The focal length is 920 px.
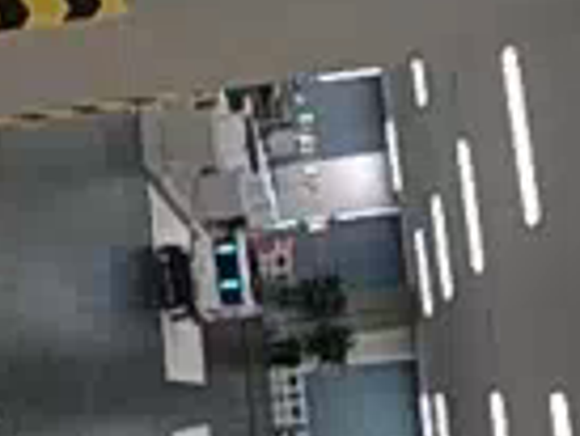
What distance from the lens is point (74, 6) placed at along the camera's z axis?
233.3 cm

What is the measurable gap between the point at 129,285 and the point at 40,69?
334.8cm

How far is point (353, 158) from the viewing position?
12730mm

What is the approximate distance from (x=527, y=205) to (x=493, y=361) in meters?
2.464

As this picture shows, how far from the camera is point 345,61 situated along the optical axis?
296.0 centimetres

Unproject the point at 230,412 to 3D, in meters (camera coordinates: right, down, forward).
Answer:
(-0.688, 2.192, 10.193)

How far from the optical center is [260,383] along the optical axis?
12736 mm

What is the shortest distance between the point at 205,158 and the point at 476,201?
2.631 m

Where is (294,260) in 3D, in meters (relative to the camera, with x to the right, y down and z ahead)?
(0.014, 0.616, 13.127)

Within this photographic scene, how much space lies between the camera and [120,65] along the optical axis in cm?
274.7

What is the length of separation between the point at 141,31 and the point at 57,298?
204.6 cm

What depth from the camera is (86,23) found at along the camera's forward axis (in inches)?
96.10

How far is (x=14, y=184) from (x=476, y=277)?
6250 millimetres

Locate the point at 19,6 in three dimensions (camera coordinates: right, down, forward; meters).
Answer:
(-0.696, -0.539, 2.330)

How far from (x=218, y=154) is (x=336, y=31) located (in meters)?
5.573

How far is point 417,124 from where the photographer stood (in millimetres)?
11929

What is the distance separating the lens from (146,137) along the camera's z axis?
7194mm

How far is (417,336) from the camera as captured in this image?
12585 mm
